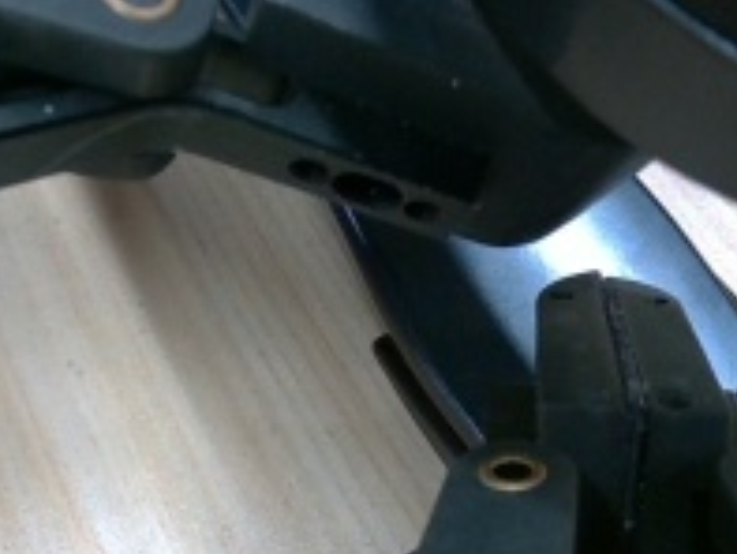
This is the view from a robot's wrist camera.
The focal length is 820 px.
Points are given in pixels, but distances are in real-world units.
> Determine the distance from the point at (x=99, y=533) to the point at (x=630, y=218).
90 millimeters
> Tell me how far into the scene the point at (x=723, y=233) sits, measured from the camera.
136 millimeters
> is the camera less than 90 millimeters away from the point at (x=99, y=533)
no
